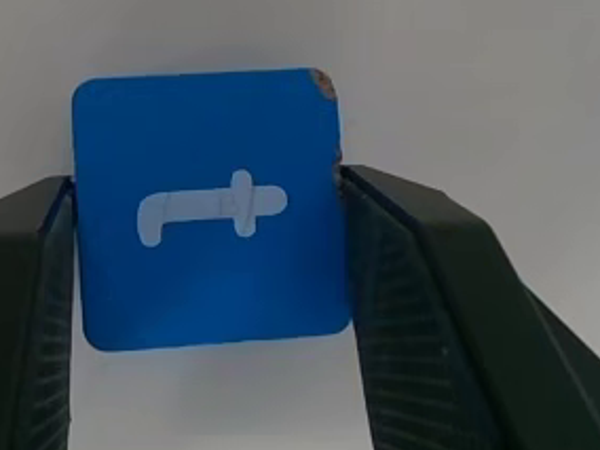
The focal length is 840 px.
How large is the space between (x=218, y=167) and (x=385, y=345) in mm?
26

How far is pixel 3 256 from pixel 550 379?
0.045 meters

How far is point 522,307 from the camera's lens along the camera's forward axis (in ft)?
0.234

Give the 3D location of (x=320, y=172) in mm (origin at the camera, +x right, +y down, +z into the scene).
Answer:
(2, -6, 97)

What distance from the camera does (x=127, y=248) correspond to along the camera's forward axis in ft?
0.304

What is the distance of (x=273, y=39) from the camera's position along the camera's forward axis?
0.365 ft

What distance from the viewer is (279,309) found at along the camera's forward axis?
0.097m

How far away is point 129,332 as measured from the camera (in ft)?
0.308

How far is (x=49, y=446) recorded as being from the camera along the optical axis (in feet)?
0.232

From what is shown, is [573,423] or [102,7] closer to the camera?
[573,423]

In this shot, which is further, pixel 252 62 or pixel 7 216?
pixel 252 62

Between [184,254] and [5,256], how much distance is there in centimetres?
2.6

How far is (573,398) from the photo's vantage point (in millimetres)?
66

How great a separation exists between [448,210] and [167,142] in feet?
0.103

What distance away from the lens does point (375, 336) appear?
9.0 centimetres

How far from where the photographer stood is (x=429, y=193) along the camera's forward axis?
0.294 feet

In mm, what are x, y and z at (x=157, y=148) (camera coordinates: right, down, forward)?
(-16, -8, 92)

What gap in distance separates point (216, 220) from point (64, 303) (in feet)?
0.064

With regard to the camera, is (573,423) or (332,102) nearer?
(573,423)

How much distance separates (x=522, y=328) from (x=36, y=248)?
4.1 centimetres

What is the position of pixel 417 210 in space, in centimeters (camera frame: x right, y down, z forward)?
(1.1, -0.2, 8.1)
